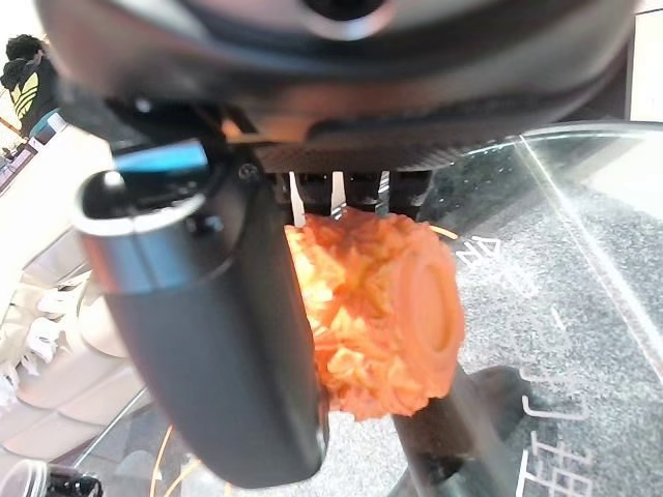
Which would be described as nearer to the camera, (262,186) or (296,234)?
(262,186)

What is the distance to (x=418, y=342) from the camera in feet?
0.313

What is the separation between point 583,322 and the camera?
13.6cm

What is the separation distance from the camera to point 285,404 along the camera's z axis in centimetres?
6.7

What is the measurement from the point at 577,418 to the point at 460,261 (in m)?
0.092

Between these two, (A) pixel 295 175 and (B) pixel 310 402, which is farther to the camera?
(A) pixel 295 175

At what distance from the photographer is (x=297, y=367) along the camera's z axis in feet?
0.226

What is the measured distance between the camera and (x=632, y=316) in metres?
0.128

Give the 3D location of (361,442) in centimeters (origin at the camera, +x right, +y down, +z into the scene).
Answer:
(1.7, 10.1, 17.1)

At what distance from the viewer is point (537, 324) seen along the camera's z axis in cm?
14.4

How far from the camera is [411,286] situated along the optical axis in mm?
97

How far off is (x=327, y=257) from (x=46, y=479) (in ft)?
0.951

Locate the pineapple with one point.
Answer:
(379, 310)

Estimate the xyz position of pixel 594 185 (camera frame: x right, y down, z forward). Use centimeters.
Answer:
(14.1, -3.9, 16.5)

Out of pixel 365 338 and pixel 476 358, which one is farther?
pixel 476 358

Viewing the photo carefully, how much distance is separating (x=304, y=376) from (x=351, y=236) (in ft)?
0.157

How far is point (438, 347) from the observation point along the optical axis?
0.335 feet
